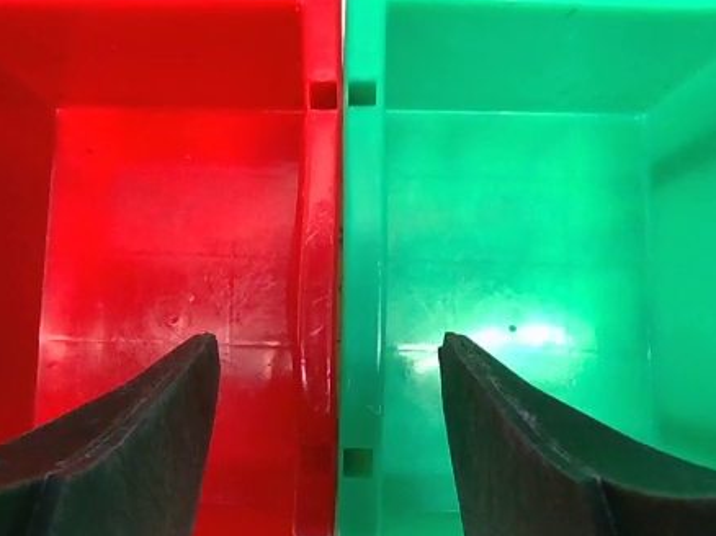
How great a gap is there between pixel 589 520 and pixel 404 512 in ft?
0.56

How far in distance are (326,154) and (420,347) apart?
0.10 metres

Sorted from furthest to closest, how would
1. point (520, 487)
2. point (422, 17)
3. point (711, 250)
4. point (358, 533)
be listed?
point (711, 250) > point (422, 17) > point (358, 533) > point (520, 487)

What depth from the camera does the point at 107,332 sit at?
9.01 inches

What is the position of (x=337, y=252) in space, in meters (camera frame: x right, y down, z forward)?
(-0.005, -0.004, 0.157)

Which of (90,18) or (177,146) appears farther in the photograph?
(177,146)

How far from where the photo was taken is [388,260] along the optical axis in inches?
9.22

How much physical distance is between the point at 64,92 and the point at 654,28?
0.19 metres

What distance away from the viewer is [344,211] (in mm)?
157

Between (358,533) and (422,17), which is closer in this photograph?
(358,533)

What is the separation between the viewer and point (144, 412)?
94mm

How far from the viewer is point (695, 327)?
202 millimetres

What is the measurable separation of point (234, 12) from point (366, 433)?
0.11 metres

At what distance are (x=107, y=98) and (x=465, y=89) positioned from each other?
0.13m

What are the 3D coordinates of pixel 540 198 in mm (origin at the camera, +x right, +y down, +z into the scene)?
(67, -25, 238)

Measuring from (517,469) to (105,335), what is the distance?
0.18 meters

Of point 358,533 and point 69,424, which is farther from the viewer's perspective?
point 358,533

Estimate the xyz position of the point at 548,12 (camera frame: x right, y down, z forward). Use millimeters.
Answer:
(50, -67, 170)

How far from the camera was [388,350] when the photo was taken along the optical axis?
9.08 inches

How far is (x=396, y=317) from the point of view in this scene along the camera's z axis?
0.761ft

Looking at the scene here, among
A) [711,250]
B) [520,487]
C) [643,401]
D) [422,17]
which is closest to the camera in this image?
[520,487]

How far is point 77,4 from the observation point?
0.536 feet

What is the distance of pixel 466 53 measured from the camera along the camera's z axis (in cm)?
19.3
